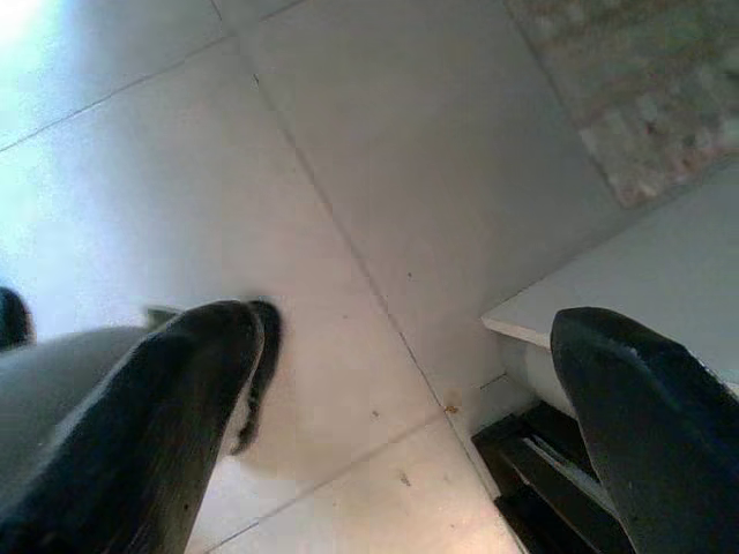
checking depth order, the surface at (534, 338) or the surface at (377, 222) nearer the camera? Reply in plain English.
The surface at (534, 338) is in front.
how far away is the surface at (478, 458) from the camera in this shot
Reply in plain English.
The depth is 588 millimeters.
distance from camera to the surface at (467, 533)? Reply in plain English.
The camera is 600 millimeters from the surface at (467, 533).
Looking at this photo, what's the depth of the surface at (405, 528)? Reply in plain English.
The camera is 594 millimeters from the surface at (405, 528).
